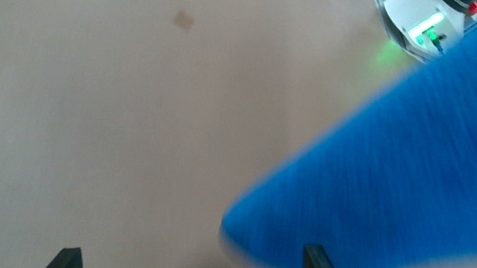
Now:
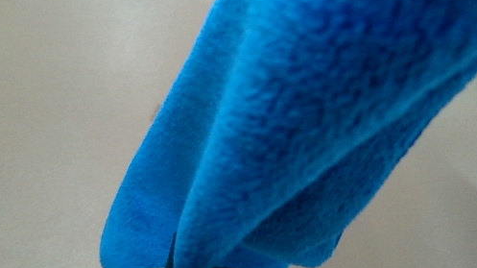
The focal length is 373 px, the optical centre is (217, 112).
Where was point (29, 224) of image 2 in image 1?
[67, 70]
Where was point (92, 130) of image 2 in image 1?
[124, 9]
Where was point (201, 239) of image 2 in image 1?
on the gripper
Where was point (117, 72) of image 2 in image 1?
out of view
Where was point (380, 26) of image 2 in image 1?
moved
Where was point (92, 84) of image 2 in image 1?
out of view
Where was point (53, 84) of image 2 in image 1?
out of view
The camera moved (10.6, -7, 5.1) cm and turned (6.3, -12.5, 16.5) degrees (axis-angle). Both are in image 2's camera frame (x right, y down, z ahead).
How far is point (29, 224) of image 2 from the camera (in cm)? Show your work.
In image 1: (67, 70)
Lens distortion: small
With the camera's turn undone = (67, 70) rotated by (-6.3, 12.5, -16.5) degrees = (155, 142)
Parallax in x = 155 − 29 = 126 px
Pixels from centre = 155 − 217 = -62 px
Depth = (focal length × move right − pixels from centre × move ahead) ÷ parallax = (373 × 10.6 − (-62) × 5.1) ÷ 126 = (3953.8 − (-316.2)) ÷ 126 = 4270 ÷ 126 = 33.9 cm
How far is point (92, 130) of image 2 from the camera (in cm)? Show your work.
In image 1: (124, 9)
Lens distortion: small
With the camera's turn undone = (124, 9) rotated by (-6.3, 12.5, -16.5) degrees = (189, 72)
Parallax in x = 189 − 92 = 97 px
Pixels from centre = 189 − 217 = -28 px
Depth = (focal length × move right − pixels from centre × move ahead) ÷ parallax = (373 × 10.6 − (-28) × 5.1) ÷ 97 = (3953.8 − (-142.8)) ÷ 97 = 4096.6 ÷ 97 = 42.2 cm
